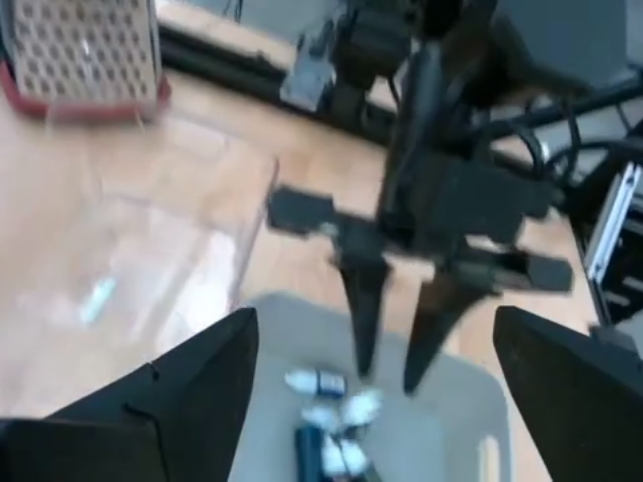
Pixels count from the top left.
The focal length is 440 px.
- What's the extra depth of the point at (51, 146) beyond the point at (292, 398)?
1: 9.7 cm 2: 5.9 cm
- 1
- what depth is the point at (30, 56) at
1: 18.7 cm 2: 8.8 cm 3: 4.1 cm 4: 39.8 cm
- 4
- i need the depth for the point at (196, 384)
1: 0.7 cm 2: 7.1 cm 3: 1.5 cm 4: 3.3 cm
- 2
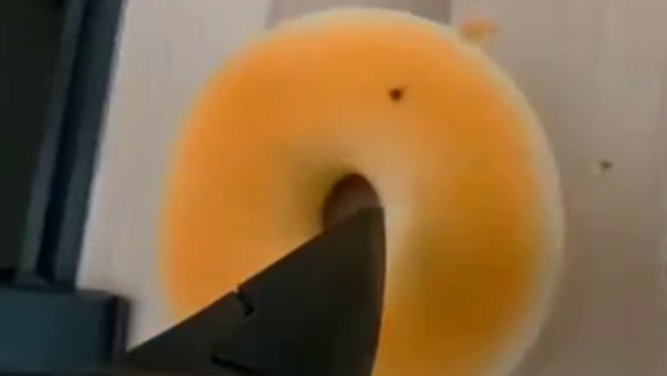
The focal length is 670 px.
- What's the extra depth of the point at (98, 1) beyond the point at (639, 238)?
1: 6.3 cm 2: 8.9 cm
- 1
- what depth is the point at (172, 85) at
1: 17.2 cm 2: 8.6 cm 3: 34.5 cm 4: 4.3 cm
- 1
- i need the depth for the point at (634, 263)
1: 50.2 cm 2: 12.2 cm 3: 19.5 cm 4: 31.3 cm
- 2
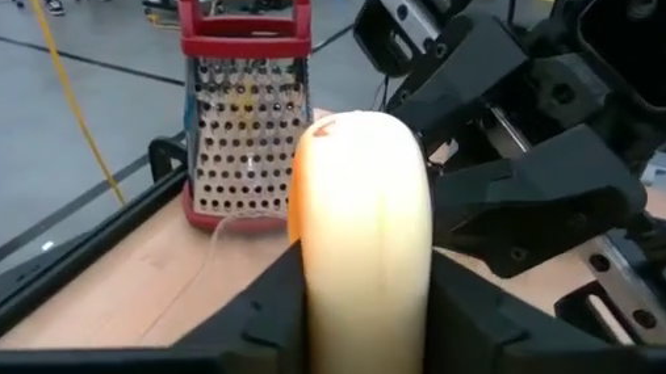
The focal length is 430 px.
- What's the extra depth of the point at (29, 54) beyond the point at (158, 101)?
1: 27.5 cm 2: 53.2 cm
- 2
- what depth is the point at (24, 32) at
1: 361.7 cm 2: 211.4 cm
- 1
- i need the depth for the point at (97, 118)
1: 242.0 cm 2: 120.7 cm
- 1
